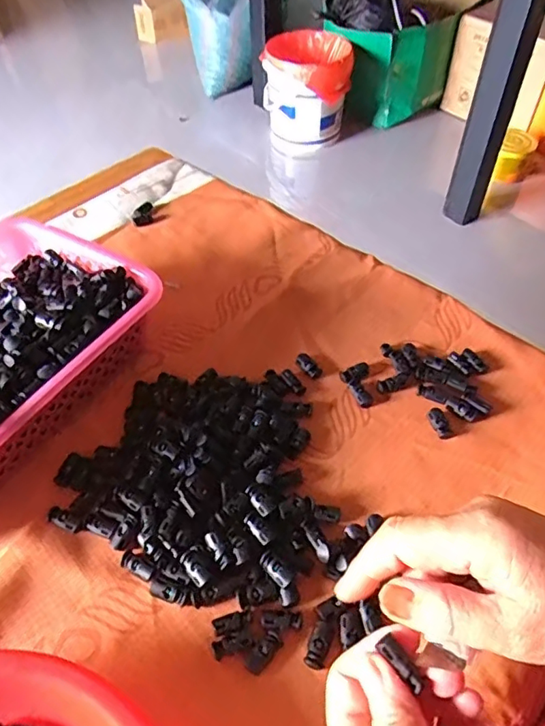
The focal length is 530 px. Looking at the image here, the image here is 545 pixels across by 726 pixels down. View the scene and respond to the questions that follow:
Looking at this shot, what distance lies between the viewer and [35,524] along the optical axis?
1.328 ft

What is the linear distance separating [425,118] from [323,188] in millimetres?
403

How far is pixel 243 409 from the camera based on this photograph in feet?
1.488

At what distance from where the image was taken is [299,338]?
0.528 meters

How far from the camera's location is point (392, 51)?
1619mm

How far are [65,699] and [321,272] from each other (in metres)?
0.444

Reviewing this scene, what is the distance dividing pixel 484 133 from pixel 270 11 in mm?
838

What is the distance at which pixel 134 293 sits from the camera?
46.4 cm

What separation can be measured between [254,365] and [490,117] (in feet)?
2.950

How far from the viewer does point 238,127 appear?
1.931m

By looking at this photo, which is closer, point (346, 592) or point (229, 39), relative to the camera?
point (346, 592)

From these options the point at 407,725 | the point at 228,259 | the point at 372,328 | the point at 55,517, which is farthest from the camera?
the point at 228,259

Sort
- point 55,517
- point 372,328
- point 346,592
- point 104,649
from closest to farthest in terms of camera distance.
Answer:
point 346,592, point 104,649, point 55,517, point 372,328

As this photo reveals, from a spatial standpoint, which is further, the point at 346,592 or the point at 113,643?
the point at 113,643

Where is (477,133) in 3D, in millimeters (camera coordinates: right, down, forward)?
(453, -505, 1178)

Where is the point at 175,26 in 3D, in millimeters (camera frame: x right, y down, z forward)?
(-382, -1323, 2104)

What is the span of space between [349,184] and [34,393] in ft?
5.509

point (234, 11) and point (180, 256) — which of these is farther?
point (234, 11)

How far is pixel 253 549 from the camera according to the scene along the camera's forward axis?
1.237 ft

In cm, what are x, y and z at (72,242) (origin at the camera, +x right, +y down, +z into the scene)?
(-19.6, -11.8, 52.4)

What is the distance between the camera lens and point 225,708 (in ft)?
1.066

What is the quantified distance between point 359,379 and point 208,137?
5.979 feet

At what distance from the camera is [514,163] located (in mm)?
1593
